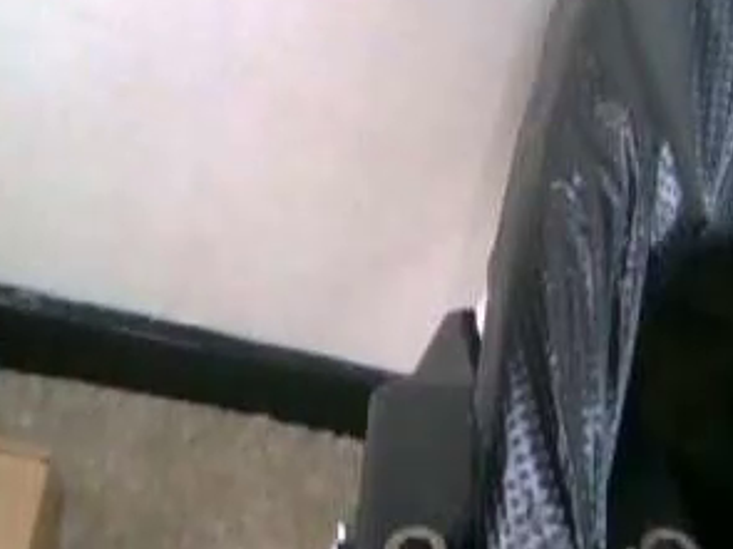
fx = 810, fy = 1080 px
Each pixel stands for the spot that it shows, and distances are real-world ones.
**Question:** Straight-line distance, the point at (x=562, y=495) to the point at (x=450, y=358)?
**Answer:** 37 mm

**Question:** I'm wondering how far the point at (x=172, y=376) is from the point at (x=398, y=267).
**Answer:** 157 mm

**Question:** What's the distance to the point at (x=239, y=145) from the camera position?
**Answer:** 421 mm

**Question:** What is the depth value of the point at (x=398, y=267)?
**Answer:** 468 mm

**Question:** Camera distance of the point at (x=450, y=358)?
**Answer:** 124 mm

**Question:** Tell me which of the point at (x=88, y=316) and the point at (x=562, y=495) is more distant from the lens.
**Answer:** the point at (x=88, y=316)

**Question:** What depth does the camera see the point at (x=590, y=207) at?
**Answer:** 98 mm

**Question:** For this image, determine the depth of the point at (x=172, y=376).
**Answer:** 514 mm

